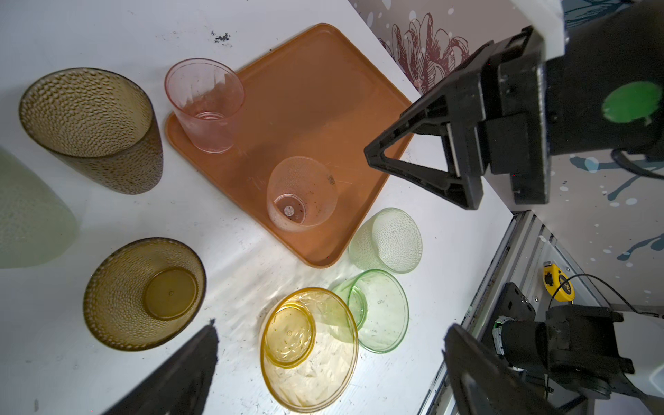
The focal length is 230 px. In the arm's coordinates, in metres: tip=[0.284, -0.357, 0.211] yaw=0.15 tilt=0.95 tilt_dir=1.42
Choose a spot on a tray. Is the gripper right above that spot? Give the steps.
Tray: pixel (321, 102)
Where the gripper would land: (261, 323)
Offset right in the picture ≈ 0.062 m
Offset up in the picture ≈ 0.315 m
Picture right, in the arm's axes = (cos(yaw), sin(yaw)) = (cos(0.15), sin(0.15)) = (0.989, 0.149)
Picture up, in the arm's axes = (-sin(yaw), cos(yaw)) = (-0.149, 0.989)
Move = offset right * picture right + offset up * picture up = 0.062 * (0.989, 0.149) + 0.315 * (-0.149, 0.989) = (0.014, 0.321) m
Target = tip + move = (0.284, -0.357) + (0.014, 0.321) = (0.298, -0.036) m
Length of the move = sqrt(0.014^2 + 0.321^2) = 0.321 m
Lined up (within 0.02 m)? 0.321 >= 0.02, so no
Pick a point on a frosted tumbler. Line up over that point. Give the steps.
Frosted tumbler: pixel (204, 87)
Where the gripper would land: (261, 323)
Offset right in the picture ≈ -0.099 m
Offset up in the picture ≈ 0.234 m
Picture right, in the arm's axes = (cos(yaw), sin(yaw)) = (cos(0.15), sin(0.15)) = (0.989, 0.149)
Picture up, in the arm's axes = (-sin(yaw), cos(yaw)) = (-0.149, 0.989)
Move = offset right * picture right + offset up * picture up = -0.099 * (0.989, 0.149) + 0.234 * (-0.149, 0.989) = (-0.133, 0.217) m
Target = tip + move = (0.284, -0.357) + (-0.133, 0.217) = (0.151, -0.140) m
Length of the move = sqrt((-0.133)^2 + 0.217^2) = 0.255 m
Lined up before moving (within 0.02 m)? 0.255 >= 0.02, so no
